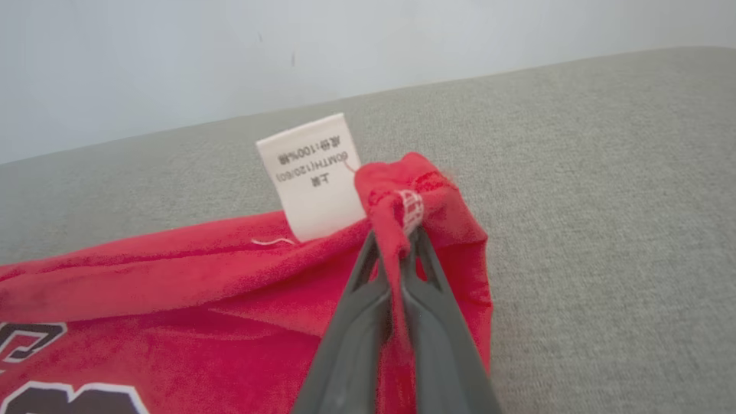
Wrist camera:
- I need to know: is point (654, 228) over 0.09 metres from the camera? Reply YES or NO.
- YES
- Of point (658, 223) and point (462, 60), which is a longer way from the camera?
- Point (462, 60)
- At what distance from the camera does point (372, 14) appear?
- 0.487 metres
